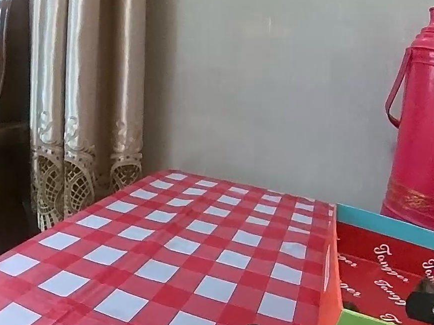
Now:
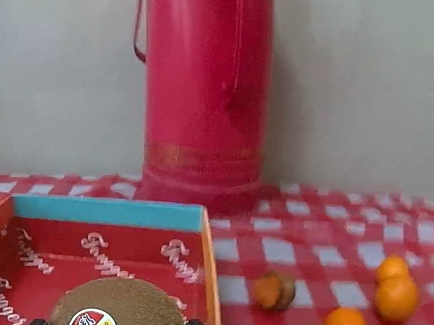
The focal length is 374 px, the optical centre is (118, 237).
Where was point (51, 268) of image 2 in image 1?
[354, 264]
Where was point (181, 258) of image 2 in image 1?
[432, 273]
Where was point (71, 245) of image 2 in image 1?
[366, 249]
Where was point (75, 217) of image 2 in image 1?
[375, 229]
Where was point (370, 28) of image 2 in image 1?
out of view
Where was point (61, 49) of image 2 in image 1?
[323, 93]
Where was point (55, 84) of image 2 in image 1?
[314, 121]
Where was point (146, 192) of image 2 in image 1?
hidden
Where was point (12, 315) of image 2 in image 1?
[347, 289]
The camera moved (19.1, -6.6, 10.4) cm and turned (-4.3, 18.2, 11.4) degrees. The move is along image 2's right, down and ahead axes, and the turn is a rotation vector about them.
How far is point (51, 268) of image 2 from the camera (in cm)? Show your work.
Same point in image 1: (354, 264)
Lens distortion: too large to triangulate
Depth ~ 31.0 cm
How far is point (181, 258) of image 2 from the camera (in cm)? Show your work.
Same point in image 1: (432, 273)
Lens distortion: too large to triangulate
Depth ~ 30.7 cm
